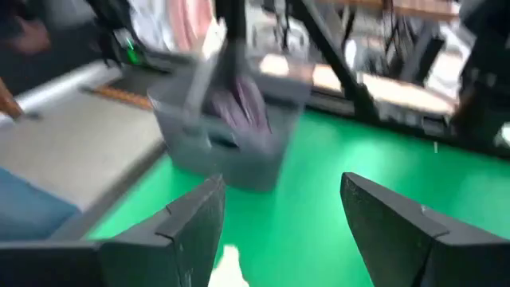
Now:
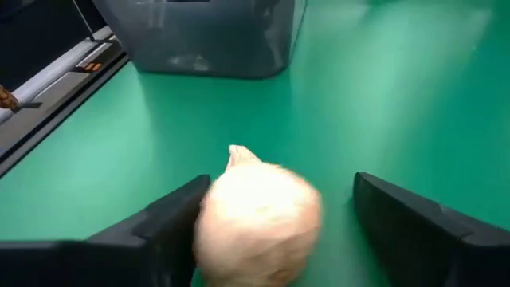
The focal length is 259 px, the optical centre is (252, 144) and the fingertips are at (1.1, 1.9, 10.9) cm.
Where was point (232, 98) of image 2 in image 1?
[233, 205]
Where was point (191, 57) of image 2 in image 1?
[214, 171]
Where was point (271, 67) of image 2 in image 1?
[266, 189]
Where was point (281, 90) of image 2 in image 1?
[268, 205]
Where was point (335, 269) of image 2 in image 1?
out of view
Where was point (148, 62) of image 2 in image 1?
[182, 162]
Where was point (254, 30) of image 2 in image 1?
[264, 168]
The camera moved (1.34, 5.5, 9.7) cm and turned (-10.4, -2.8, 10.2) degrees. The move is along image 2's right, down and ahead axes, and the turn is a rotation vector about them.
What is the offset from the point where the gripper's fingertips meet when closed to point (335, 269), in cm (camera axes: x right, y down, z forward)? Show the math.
In image 1: out of view, so can't triangulate
Depth by eye ≈ 9.5 cm
Right of the camera = (x - centre x) * depth / focal length = (335 - 252) * 9.5 / 259 = 3.0 cm
Down from the camera = (y - centre y) * depth / focal length = (269 - 144) * 9.5 / 259 = 4.6 cm
Offset = (right, down, depth) - fingertips = (3.0, 4.6, 9.5) - (1.1, 1.9, 10.9) = (1.9, 2.7, -1.4) cm
Would closing now pinch that exact spot? no
